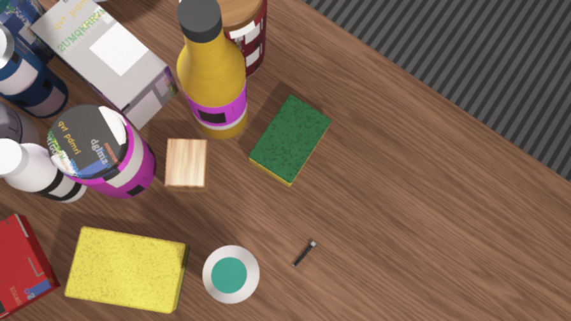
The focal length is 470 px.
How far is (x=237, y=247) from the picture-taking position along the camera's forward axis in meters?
0.433

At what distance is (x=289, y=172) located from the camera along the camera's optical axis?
1.675 feet

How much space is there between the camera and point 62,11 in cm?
48.6

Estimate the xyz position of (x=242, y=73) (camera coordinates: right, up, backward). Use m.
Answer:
(-0.038, 0.076, -0.411)

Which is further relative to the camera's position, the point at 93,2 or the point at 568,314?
the point at 568,314

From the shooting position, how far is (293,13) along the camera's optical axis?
583 millimetres

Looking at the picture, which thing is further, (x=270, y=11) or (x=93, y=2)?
(x=270, y=11)

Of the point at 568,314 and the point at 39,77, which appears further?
the point at 568,314

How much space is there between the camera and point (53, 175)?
438 millimetres

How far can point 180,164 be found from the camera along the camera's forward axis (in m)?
0.491

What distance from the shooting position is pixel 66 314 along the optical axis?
1.616ft

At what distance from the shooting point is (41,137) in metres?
0.530

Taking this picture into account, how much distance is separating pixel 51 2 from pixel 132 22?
100mm

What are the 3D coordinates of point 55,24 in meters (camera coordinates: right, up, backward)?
(-0.236, 0.140, -0.483)

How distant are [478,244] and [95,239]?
16.39 inches

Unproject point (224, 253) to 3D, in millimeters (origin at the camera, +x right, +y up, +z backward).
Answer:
(-55, -84, -421)

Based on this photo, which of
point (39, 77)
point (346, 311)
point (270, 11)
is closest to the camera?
point (39, 77)

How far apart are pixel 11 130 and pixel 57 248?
0.437 feet

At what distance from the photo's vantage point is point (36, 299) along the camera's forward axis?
487mm

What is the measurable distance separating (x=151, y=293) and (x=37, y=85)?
236 millimetres

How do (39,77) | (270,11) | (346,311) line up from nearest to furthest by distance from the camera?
(39,77)
(346,311)
(270,11)

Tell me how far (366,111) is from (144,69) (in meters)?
0.256

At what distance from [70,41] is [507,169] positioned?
50.7 cm
